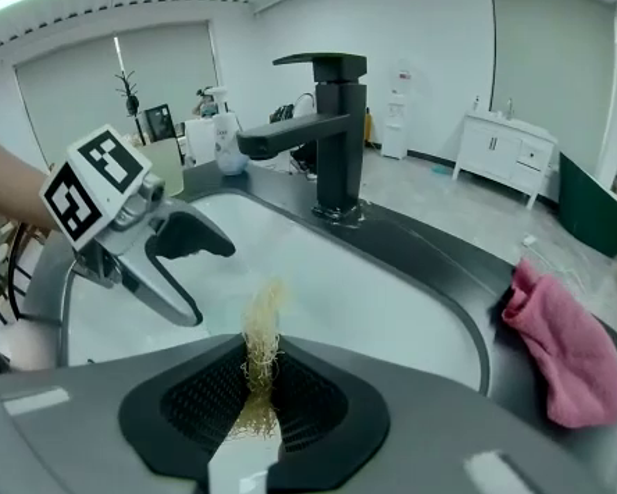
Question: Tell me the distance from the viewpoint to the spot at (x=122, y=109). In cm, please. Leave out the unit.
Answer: 222.4

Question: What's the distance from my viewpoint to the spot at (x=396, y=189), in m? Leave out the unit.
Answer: 2.093

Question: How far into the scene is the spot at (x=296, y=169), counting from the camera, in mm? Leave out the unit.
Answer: 2615

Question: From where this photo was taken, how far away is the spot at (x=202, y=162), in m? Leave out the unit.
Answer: 1.442

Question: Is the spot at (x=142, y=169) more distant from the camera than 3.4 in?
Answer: Yes

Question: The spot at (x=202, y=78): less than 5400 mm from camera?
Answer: Yes

